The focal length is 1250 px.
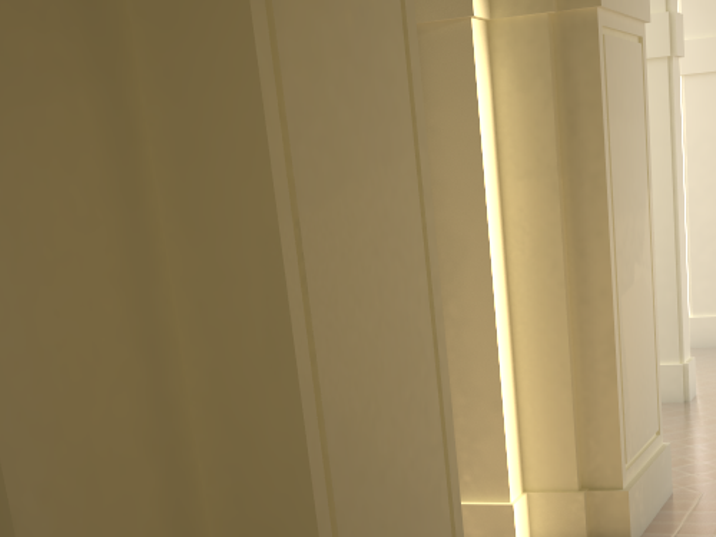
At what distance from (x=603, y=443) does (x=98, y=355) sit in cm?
519

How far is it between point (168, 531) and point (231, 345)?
2.26 ft

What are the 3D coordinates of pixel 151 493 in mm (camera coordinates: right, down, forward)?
(-712, 763, 4333)

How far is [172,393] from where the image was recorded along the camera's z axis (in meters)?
4.51

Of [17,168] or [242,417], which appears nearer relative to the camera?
[17,168]

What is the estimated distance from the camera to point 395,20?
17.7 feet

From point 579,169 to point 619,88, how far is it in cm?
73

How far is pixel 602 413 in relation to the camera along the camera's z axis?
8.58 meters

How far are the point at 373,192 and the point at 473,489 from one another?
13.3 ft

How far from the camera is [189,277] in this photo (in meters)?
4.53

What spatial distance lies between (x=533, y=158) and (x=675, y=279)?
18.0 ft

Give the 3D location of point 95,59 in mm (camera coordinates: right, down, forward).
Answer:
(-817, -633, 4316)

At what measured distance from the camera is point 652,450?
945 centimetres

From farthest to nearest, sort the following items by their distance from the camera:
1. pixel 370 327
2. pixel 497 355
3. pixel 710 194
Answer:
pixel 710 194 > pixel 497 355 > pixel 370 327

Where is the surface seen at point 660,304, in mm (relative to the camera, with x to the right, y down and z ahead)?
(3256, 348, 13540)

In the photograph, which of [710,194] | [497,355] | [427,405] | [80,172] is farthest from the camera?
[710,194]

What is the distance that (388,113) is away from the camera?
5.26 m

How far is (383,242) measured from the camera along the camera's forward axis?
5119 millimetres

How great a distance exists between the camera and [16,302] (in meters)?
3.84

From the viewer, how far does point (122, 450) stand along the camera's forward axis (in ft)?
13.8

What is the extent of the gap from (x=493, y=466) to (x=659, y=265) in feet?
18.6

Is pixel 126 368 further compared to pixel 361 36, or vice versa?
pixel 361 36

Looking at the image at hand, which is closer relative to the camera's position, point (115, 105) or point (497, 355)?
point (115, 105)
